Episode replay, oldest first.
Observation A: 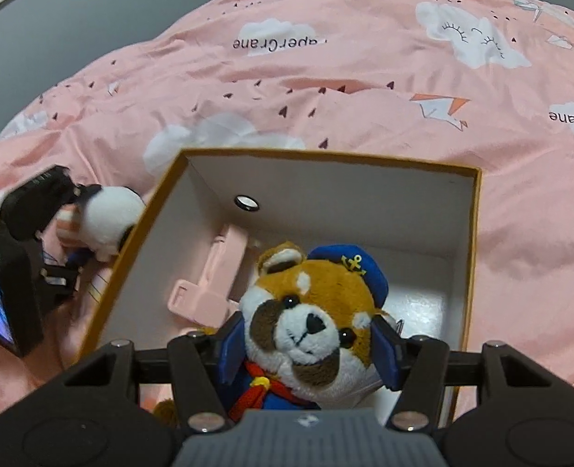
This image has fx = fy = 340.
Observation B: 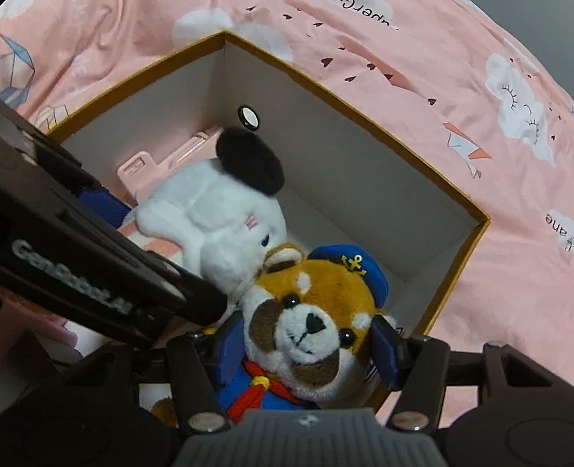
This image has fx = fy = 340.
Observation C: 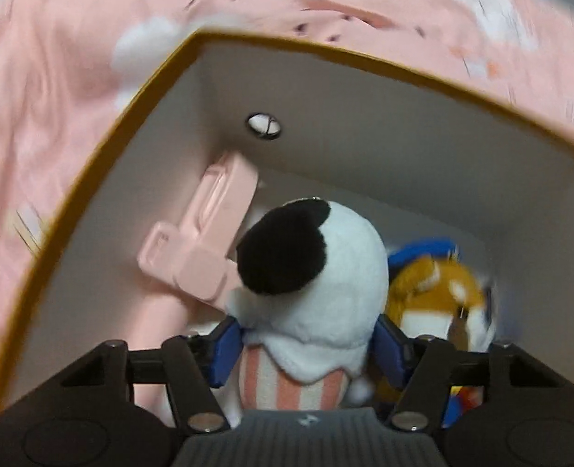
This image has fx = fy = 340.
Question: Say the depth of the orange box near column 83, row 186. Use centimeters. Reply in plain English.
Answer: The distance from the camera to the orange box near column 83, row 186 is 12.4 centimetres.

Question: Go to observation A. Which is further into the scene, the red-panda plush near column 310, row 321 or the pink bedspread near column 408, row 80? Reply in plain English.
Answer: Of the red-panda plush near column 310, row 321 and the pink bedspread near column 408, row 80, the one farther from the camera is the pink bedspread.

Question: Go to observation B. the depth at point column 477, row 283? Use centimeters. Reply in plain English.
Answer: The distance from the camera to point column 477, row 283 is 26.8 centimetres.

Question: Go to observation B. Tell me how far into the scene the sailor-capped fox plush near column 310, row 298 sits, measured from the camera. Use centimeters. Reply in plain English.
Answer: The estimated depth of the sailor-capped fox plush near column 310, row 298 from the camera is 13.7 centimetres.

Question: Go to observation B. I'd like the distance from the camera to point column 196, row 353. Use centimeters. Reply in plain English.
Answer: The estimated depth of point column 196, row 353 from the camera is 9.0 centimetres.

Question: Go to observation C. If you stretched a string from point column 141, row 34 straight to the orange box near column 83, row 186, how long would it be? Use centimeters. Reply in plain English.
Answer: Straight-line distance, point column 141, row 34 to the orange box near column 83, row 186: 23.7 centimetres.

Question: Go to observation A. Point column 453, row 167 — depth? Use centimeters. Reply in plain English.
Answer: The estimated depth of point column 453, row 167 from the camera is 19.0 centimetres.

